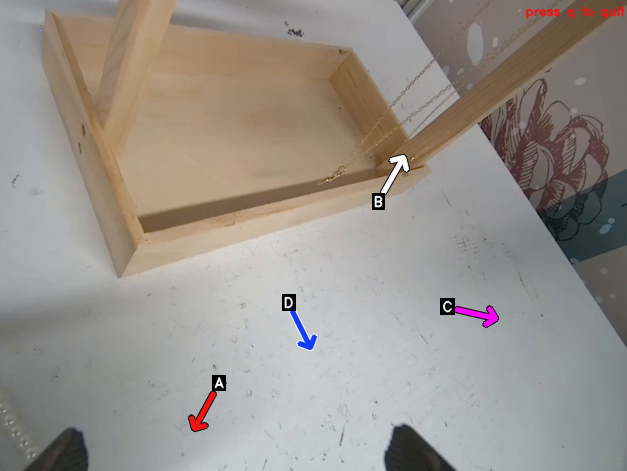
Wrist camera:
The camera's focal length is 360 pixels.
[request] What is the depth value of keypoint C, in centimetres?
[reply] approx. 40.8 cm
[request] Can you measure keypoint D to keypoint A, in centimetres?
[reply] approx. 9.3 cm
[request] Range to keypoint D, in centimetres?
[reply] approx. 24.6 cm
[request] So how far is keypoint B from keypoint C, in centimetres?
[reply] approx. 17.8 cm
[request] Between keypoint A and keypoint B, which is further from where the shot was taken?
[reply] keypoint B
